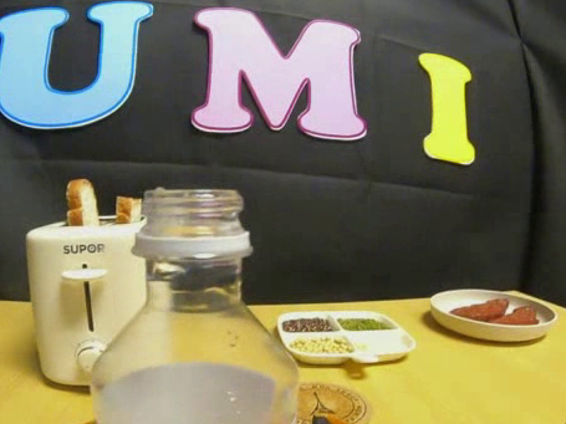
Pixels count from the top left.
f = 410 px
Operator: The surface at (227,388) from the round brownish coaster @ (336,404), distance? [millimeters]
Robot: Best guess: 234 mm.
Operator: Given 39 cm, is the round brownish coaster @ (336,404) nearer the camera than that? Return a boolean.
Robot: true
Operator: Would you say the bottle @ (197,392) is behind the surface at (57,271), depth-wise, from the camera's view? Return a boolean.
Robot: false
